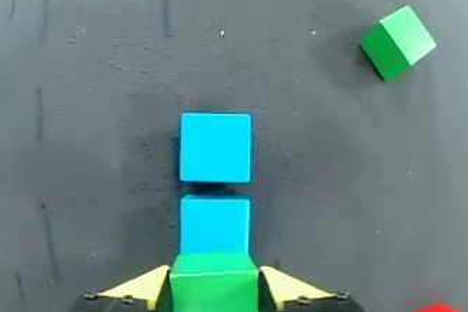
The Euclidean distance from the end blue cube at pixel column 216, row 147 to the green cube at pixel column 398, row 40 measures 4.5 in.
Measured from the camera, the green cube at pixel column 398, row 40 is 5.2 in away.
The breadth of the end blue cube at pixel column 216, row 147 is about 1.2 in.
